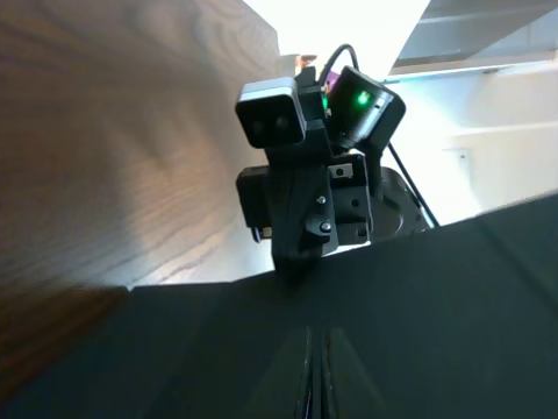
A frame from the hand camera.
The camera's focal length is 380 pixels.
Query: The spot at (436, 56) — depth, in centimetres? Reply in plain English.
Result: From the viewpoint of this photo, the spot at (436, 56) is 287.7cm away.
Query: If I'm looking through this camera, how far away is the spot at (54, 109), in centimetres? Reply in plain English.
Result: The camera sees the spot at (54, 109) at a depth of 24.7cm.
Query: Compute the norm of the vector from the spot at (161, 234) to the spot at (54, 109). Measure in centimetres. Reply in plain English.
Result: Going straight from the spot at (161, 234) to the spot at (54, 109) covers 14.4cm.
Query: How far would I have to move to get from the spot at (41, 362) to the spot at (436, 56) in a straight line, in centimetres? Reply in plain English.
Result: The distance of the spot at (41, 362) from the spot at (436, 56) is about 325.9cm.
